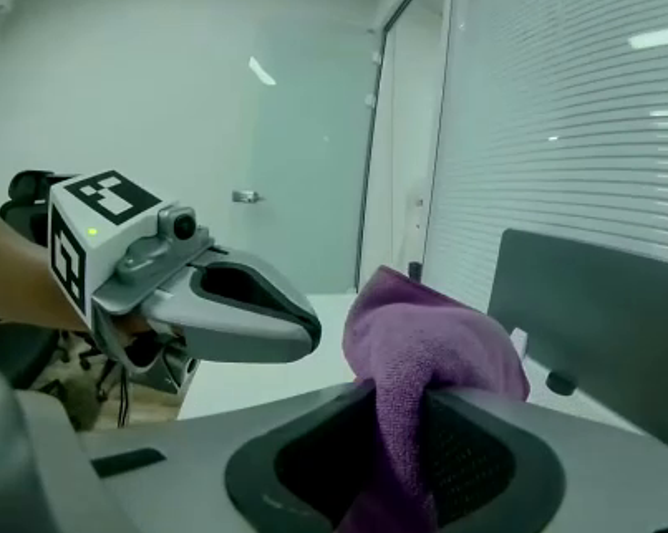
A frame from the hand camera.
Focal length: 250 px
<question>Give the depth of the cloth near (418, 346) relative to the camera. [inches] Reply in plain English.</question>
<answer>In camera coordinates, the cloth near (418, 346) has a depth of 4.0 in.</answer>
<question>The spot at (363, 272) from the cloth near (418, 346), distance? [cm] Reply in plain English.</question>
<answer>The vector from the spot at (363, 272) to the cloth near (418, 346) has a length of 171.5 cm.</answer>
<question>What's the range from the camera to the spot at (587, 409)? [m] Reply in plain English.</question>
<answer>The spot at (587, 409) has a depth from the camera of 0.233 m.</answer>
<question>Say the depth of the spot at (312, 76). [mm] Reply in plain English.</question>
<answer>From where the picture was taken, the spot at (312, 76) is about 1486 mm away.</answer>
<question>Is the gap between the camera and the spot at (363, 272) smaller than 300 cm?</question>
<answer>yep</answer>
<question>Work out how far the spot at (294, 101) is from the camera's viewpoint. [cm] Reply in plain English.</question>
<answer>Measured from the camera, the spot at (294, 101) is 152.5 cm away.</answer>
